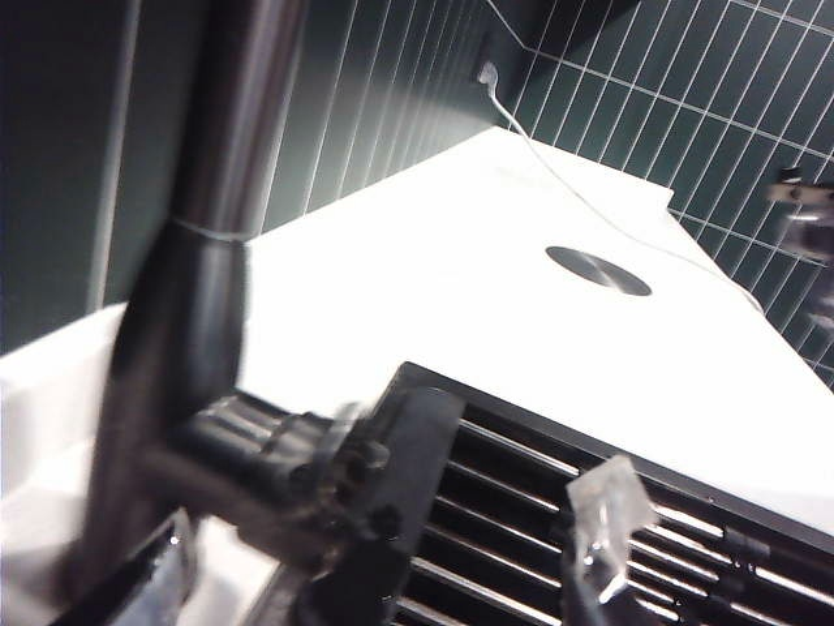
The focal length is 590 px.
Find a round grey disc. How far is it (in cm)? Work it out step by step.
Location: (597, 270)
Opposite edges: (546, 249), (650, 292)
Span in the image = √((650 − 546)² + (292 − 249)²) = 113 px
Physical span ≈ 16.4 cm
Depth = focal length × physical span / span in the image = 590 × 16.4 / 113 = 85.6 cm
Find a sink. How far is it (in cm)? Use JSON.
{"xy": [549, 522], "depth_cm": 40.4}
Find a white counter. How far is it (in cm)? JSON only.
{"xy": [521, 314], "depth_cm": 61.1}
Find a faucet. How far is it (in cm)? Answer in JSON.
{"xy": [214, 260], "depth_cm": 16.3}
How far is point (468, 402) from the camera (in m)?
0.409
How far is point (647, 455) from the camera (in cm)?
43.5
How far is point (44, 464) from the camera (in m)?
0.249
